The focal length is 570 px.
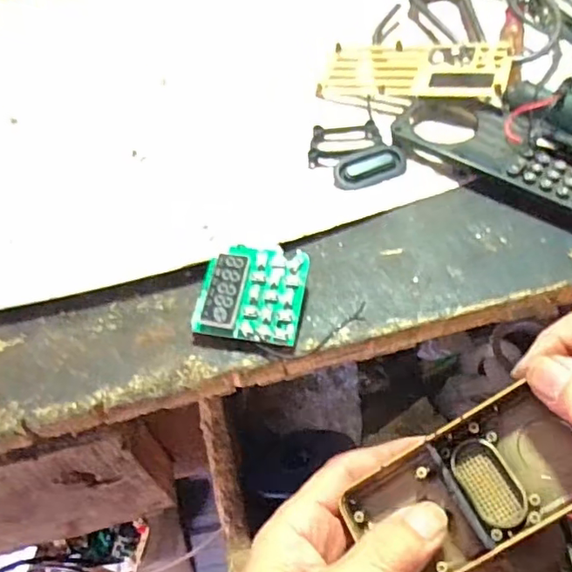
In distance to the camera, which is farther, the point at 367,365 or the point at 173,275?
the point at 367,365

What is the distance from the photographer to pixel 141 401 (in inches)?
9.36

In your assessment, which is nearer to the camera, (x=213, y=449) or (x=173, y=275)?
(x=173, y=275)

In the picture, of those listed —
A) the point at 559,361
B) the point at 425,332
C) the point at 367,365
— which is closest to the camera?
the point at 559,361

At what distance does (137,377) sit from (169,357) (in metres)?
0.016

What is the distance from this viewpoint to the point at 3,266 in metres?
0.284

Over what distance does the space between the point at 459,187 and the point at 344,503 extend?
0.161m

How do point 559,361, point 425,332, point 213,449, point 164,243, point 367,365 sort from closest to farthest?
1. point 559,361
2. point 425,332
3. point 164,243
4. point 213,449
5. point 367,365

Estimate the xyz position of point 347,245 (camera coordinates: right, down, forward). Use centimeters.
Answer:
(2.9, -1.9, 27.2)

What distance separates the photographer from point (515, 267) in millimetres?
258

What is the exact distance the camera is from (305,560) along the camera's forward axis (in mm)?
231

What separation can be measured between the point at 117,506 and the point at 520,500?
257mm

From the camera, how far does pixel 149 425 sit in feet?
1.243

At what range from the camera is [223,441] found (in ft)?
1.022

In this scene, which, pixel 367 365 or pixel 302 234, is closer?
pixel 302 234

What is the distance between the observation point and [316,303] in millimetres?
256

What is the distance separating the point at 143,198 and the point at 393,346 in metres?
0.152

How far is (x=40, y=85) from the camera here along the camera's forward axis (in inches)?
14.63

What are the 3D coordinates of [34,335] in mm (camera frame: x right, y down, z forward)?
(-114, 22, 258)

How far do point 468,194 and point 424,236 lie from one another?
35mm

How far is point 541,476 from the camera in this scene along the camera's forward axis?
23.7 cm

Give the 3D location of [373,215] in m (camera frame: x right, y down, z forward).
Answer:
(0.043, -0.035, 0.281)

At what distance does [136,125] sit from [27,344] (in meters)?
0.151
